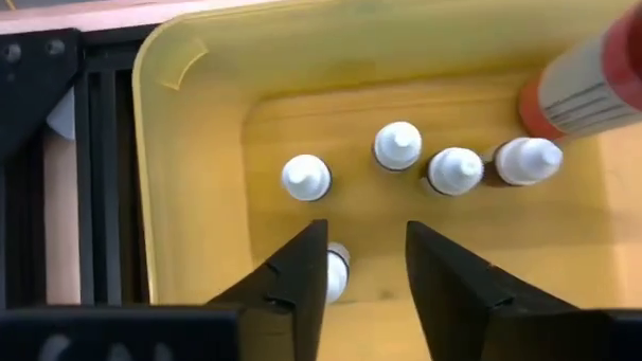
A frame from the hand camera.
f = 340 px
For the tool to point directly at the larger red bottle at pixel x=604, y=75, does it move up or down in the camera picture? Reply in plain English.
I'd say up.
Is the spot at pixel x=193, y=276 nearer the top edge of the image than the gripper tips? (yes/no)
No.
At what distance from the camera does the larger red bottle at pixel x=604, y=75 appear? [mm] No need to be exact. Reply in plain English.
Close to 106 millimetres.
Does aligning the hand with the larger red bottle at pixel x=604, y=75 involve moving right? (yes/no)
yes
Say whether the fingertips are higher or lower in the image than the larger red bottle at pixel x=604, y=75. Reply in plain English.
The fingertips are lower in the image.
